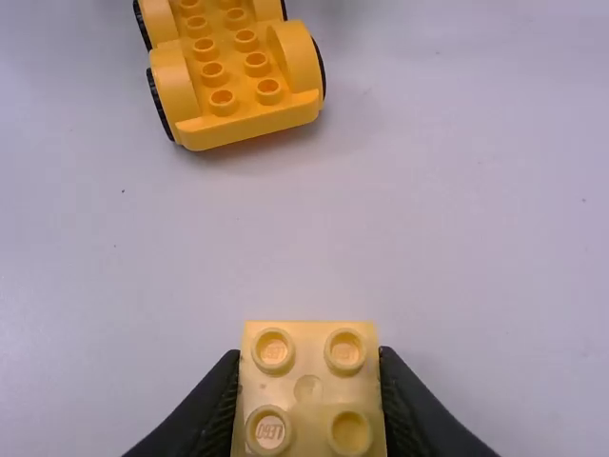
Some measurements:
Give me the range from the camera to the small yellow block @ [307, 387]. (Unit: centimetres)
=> Approx. 8.1 cm.
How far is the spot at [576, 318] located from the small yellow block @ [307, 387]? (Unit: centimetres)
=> Approx. 8.4 cm.
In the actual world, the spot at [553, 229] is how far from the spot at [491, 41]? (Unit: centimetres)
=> Approx. 10.4 cm.
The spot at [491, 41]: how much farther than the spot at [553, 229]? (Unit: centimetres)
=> Approx. 5.3 cm.
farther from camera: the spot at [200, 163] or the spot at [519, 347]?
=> The spot at [200, 163].
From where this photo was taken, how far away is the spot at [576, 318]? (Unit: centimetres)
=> Approx. 10.8 cm.
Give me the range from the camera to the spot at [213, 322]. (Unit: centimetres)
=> Approx. 10.9 cm.
